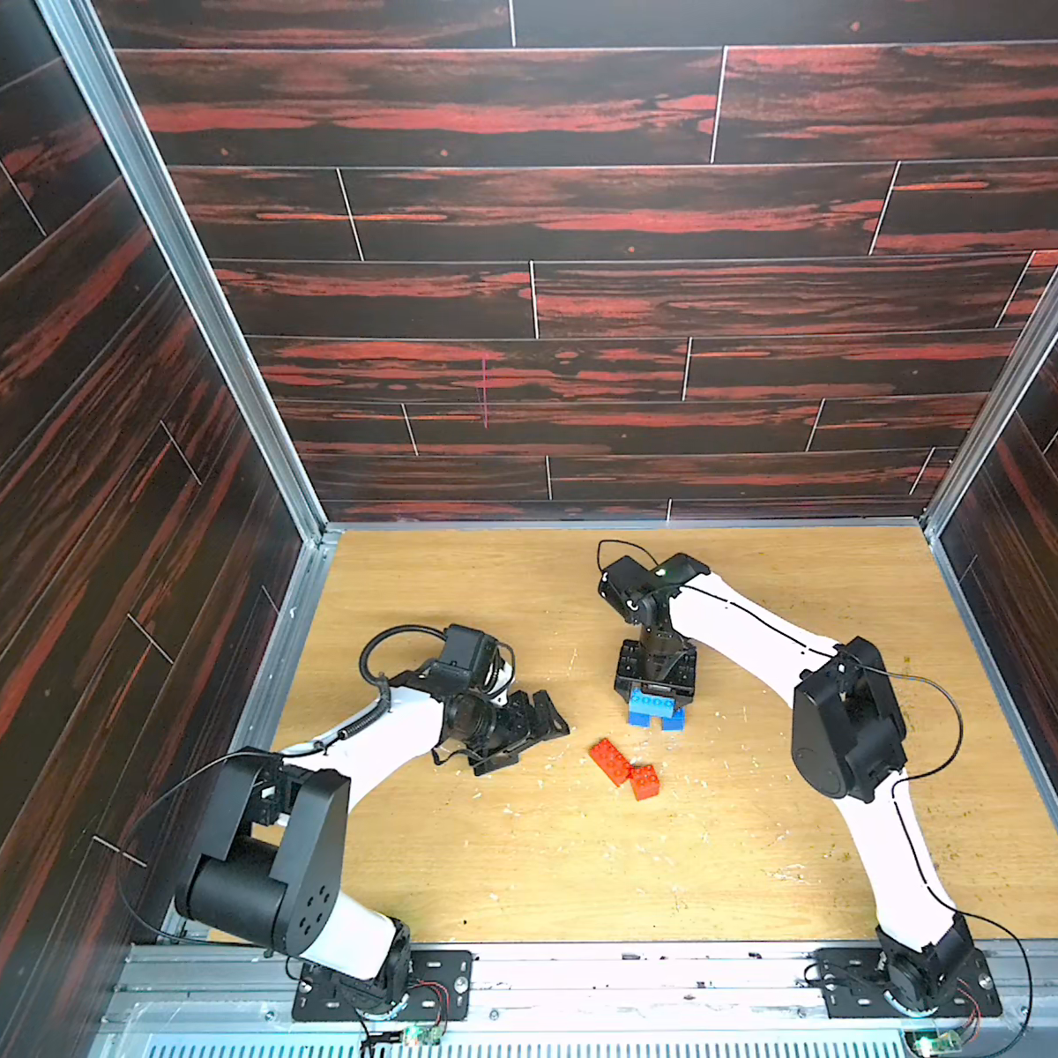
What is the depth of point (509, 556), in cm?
118.1
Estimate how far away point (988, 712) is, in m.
0.98
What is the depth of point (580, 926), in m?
0.80
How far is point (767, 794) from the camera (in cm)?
90.2
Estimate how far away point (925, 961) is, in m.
0.63
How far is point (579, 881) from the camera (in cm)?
83.9
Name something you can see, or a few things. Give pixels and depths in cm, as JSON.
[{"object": "red 2x2 brick", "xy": [646, 782], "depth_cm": 87.4}, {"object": "red 2x4 brick", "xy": [614, 765], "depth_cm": 91.0}, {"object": "aluminium front rail", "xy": [719, 999], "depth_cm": 74.8}]
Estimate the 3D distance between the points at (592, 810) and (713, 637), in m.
0.36
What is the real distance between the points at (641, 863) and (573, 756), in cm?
17.5
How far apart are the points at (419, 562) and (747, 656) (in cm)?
72.5
